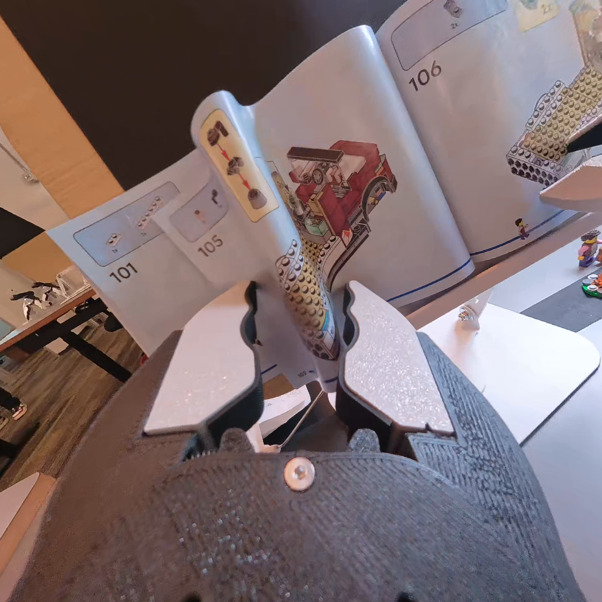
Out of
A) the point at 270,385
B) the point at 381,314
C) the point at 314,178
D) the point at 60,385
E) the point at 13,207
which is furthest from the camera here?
the point at 13,207

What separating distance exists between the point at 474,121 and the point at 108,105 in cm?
17.0

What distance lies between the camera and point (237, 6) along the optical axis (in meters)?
0.11

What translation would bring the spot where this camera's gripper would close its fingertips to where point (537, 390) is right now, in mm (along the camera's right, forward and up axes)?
(208, 78, -88)

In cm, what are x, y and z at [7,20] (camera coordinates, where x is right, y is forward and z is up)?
(-12.5, 10.7, 11.9)

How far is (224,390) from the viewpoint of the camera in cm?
7.1

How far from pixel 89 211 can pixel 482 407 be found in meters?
0.17

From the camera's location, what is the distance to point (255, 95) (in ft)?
0.39

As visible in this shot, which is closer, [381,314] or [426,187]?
[381,314]

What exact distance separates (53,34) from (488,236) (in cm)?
22.2

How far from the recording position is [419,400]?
0.224 ft

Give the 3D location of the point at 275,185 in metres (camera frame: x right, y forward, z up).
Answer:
(-0.012, 0.123, 0.056)

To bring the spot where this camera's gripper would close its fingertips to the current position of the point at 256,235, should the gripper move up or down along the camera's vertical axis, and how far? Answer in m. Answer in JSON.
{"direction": "up", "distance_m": 0.020}

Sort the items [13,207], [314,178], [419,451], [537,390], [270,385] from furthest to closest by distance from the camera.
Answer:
[13,207], [537,390], [270,385], [314,178], [419,451]

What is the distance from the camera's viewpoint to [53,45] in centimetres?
11.0

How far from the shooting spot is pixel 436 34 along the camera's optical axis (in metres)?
0.11

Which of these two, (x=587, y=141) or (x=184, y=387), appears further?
(x=587, y=141)

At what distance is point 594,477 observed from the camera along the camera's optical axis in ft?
0.57

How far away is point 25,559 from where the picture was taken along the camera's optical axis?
13.57 inches

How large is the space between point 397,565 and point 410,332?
0.215 ft

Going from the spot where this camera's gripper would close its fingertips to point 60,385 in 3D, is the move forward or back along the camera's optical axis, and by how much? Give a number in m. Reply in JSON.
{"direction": "forward", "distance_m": 2.895}

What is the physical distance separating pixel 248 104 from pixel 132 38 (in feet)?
0.18

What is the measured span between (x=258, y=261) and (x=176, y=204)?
0.05 m

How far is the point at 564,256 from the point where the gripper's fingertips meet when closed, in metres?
0.37

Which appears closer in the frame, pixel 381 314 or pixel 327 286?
pixel 381 314

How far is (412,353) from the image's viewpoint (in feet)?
0.27

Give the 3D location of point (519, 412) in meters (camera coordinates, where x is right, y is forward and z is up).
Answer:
(0.187, 0.216, -0.096)
